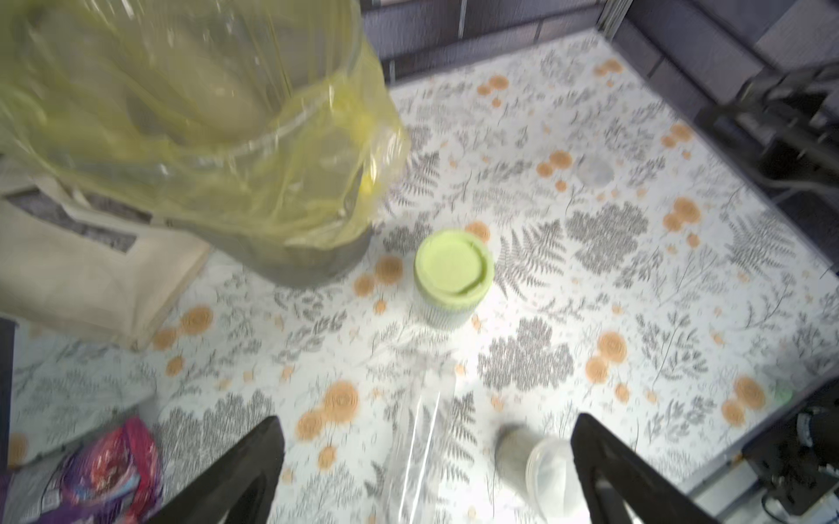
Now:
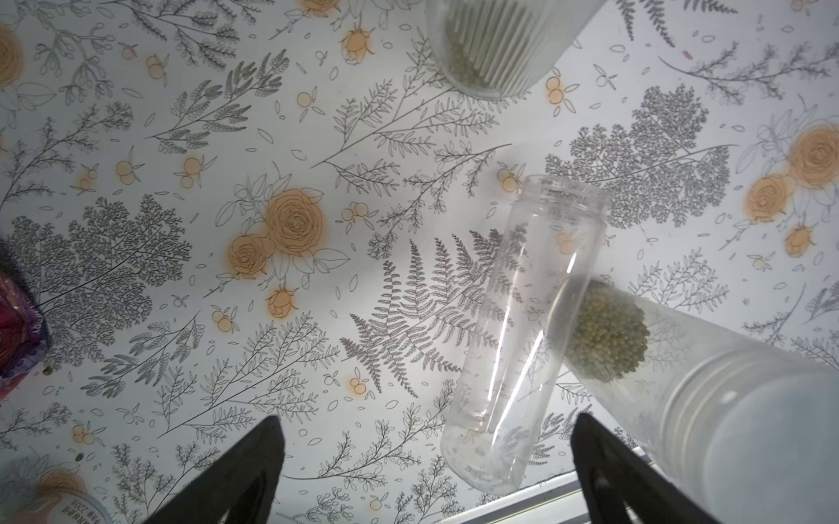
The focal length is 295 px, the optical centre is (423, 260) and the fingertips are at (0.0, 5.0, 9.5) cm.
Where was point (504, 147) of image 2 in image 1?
[455, 351]
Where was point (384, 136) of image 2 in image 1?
[393, 349]
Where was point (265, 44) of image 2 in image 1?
[335, 308]
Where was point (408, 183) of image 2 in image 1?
[406, 373]
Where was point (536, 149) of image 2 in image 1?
[472, 351]
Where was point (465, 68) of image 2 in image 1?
[431, 319]
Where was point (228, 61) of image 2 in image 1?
[316, 317]
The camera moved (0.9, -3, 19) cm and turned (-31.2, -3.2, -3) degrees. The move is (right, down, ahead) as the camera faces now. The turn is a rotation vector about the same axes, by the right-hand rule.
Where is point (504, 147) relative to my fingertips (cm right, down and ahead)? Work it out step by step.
In image 1: (455, 351)
Lens distortion: small, but non-square pixels can throw off triangulation
Estimated depth ~ 20.3 cm
Right of the camera ~ 5.6 cm
Down from the camera ~ -7.3 cm
Offset = (right, down, depth) - fingertips = (5.6, -7.3, 20.3) - (0.0, 5.0, 9.5) = (5.6, -12.3, 10.8) cm
Is that point where the fingertips would close? no
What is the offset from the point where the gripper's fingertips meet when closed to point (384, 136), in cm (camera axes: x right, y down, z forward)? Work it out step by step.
In image 1: (393, 349)
Lens distortion: small, but non-square pixels can throw off triangulation
Estimated depth ~ 20.2 cm
Right of the camera ~ -2.7 cm
Down from the camera ~ -7.9 cm
Offset = (right, down, depth) - fingertips = (-2.7, -7.9, 20.2) - (0.0, 5.0, 9.5) = (-2.7, -12.9, 10.7) cm
Is that point where the fingertips would close? no
